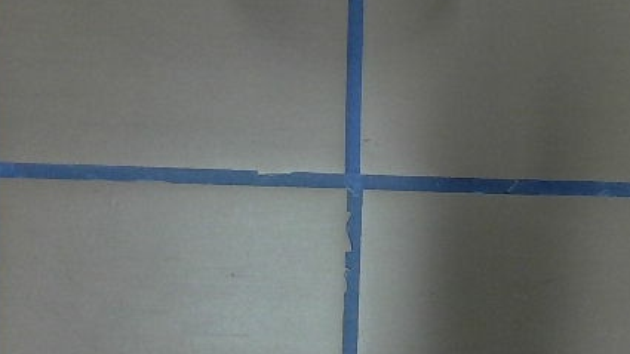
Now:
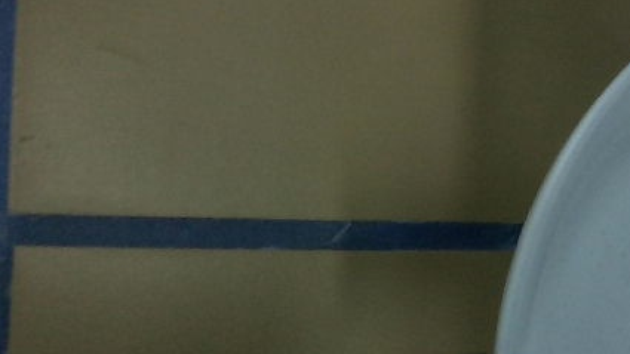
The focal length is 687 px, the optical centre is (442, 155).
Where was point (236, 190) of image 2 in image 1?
[461, 163]
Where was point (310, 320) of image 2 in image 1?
[497, 228]
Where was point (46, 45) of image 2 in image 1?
[377, 96]
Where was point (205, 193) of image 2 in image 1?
[447, 164]
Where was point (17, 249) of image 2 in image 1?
[364, 191]
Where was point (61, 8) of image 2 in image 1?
[383, 79]
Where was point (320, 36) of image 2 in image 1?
[501, 86]
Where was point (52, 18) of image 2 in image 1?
[379, 84]
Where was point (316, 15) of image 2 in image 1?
[499, 76]
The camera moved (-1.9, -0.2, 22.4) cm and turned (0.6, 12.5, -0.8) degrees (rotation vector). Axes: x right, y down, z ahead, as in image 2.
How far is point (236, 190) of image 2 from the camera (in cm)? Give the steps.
In image 1: (461, 163)
Lens distortion: small
Corrected for the turn = (461, 163) rotated by (-0.6, -12.5, 0.8) degrees = (309, 170)
Parallax in x = 309 - 236 = 73 px
Pixels from centre = 309 - 442 = -133 px
Depth = (focal length * move right - pixels from centre * move ahead) / parallax = (687 * (-1.9) - (-133) * 22.4) / 73 = (-1305.3 - (-2979.2)) / 73 = 1673.9 / 73 = 22.9 cm
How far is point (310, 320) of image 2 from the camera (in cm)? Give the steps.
In image 1: (497, 228)
Lens distortion: small
Corrected for the turn = (497, 228) rotated by (-0.6, -12.5, 0.8) degrees = (345, 236)
Parallax in y = 236 - 320 = -84 px
Pixels from centre = 236 - 155 = 81 px
Depth = (focal length * move down - pixels from centre * move ahead) / parallax = (687 * (-0.2) - 81 * 22.4) / (-84) = (-137.4 - 1814.4) / (-84) = -1951.8 / (-84) = 23.2 cm
